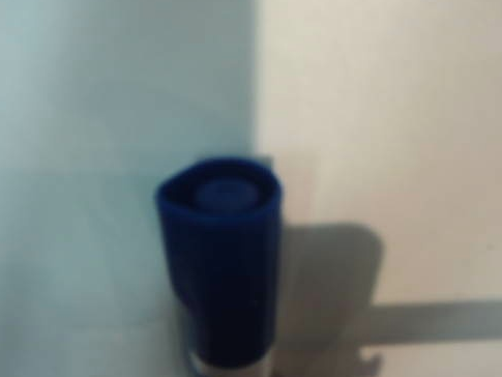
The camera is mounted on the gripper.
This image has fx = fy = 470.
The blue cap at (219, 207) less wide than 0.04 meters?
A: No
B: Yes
B

